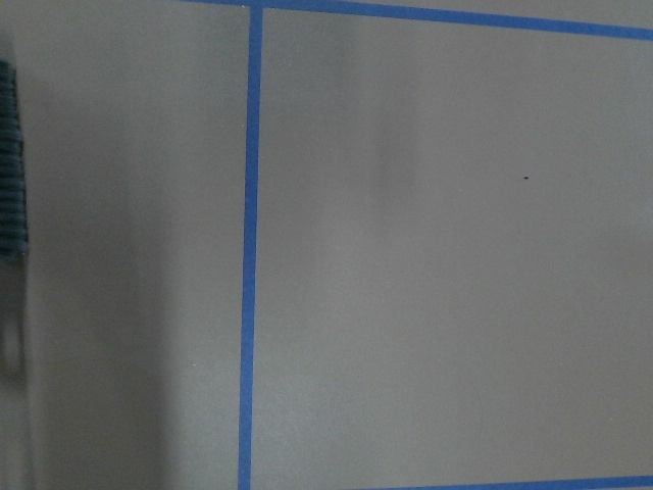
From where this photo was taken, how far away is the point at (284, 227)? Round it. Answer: 38 centimeters
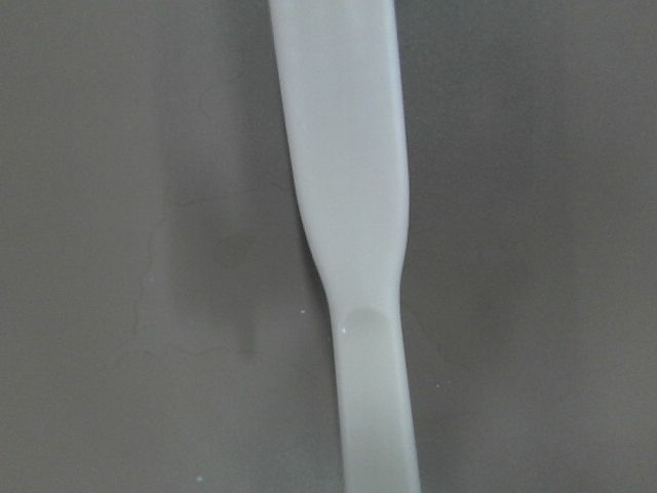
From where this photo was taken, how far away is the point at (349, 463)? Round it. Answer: 22 centimeters
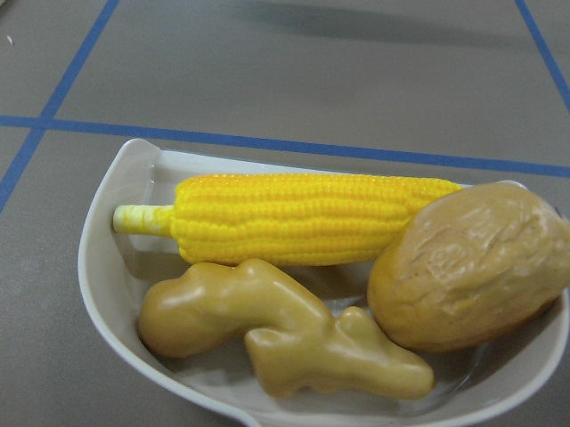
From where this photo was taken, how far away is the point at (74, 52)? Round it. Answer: 34 centimeters
